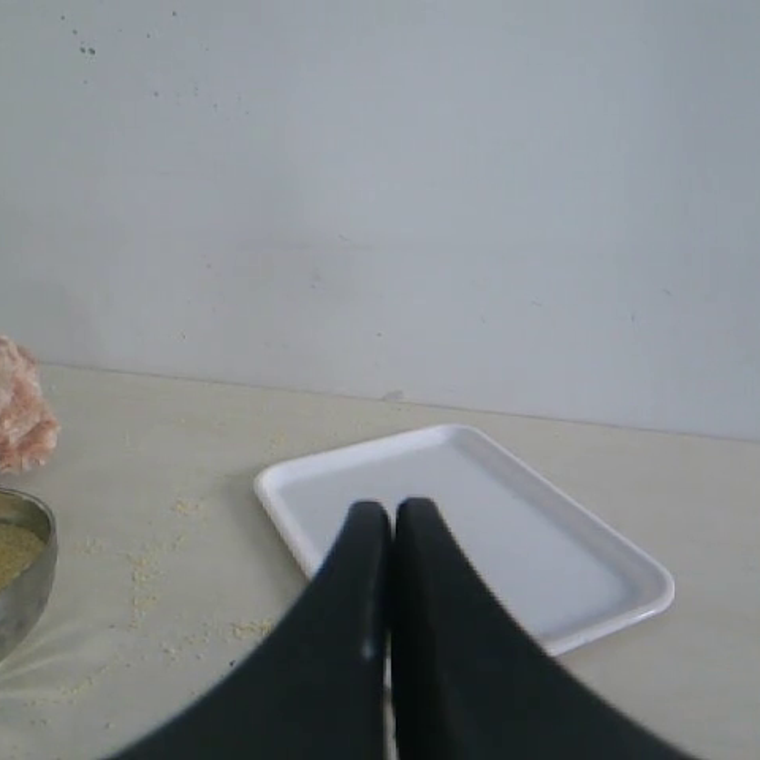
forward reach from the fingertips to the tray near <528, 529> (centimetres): 35.5
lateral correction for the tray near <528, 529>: right
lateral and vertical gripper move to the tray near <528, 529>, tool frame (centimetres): 9.4 right and 23.1 down
